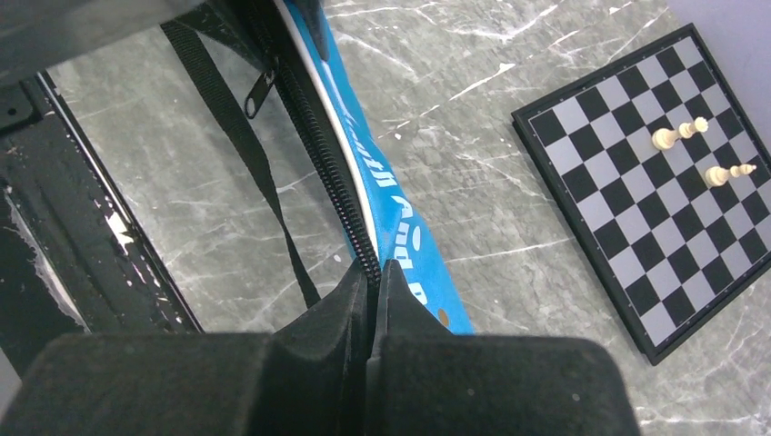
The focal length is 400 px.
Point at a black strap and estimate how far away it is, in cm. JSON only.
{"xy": [225, 102], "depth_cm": 38.2}
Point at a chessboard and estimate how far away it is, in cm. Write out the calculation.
Pixel: (673, 235)
Endpoints: (601, 69), (730, 300)
Size in the image = sqrt((730 - 601)^2 + (300 - 69)^2) = 265 px
Real size: about 31.2 cm
Depth = focal length * real size / size in the image = 400 * 31.2 / 265 = 47.1 cm
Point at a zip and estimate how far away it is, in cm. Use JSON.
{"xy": [306, 123], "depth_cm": 13.6}
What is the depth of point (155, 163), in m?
0.359
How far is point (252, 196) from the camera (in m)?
0.374
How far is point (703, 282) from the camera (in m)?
0.455
